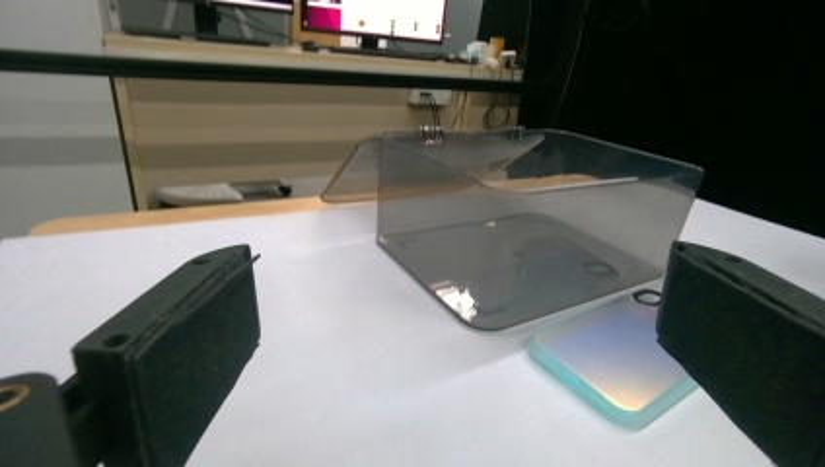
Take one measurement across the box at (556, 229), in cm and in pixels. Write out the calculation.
Real size ≈ 25.4 cm
Edges: (378, 229), (680, 229)
Size in the image = 680 - 378 = 302 px
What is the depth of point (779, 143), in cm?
110.3
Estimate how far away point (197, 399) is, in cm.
6.7
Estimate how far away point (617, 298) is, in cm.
33.1
